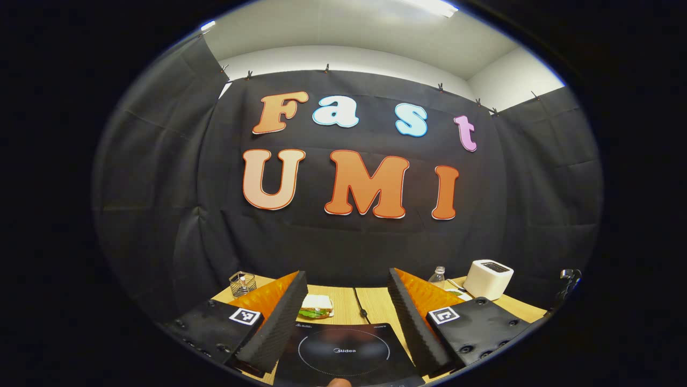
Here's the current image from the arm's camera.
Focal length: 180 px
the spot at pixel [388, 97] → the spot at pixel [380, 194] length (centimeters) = 62.5
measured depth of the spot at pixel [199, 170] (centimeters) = 60.5
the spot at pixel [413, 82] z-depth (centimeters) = 82.2
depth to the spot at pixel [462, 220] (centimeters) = 69.0
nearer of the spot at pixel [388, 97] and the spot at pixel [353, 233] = spot at pixel [353, 233]
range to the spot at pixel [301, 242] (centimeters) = 68.5
